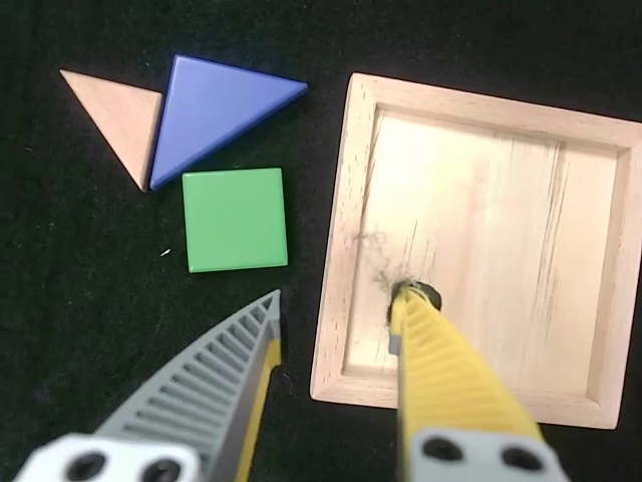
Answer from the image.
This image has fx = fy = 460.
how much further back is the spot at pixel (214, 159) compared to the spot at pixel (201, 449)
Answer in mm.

About 91 millimetres

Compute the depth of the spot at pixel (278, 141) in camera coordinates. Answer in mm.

About 170 millimetres

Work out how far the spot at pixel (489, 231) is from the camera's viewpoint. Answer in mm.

About 173 millimetres

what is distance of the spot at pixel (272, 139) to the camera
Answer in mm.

About 170 millimetres

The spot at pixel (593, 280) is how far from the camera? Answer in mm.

About 175 millimetres

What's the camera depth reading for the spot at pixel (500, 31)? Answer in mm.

About 174 millimetres

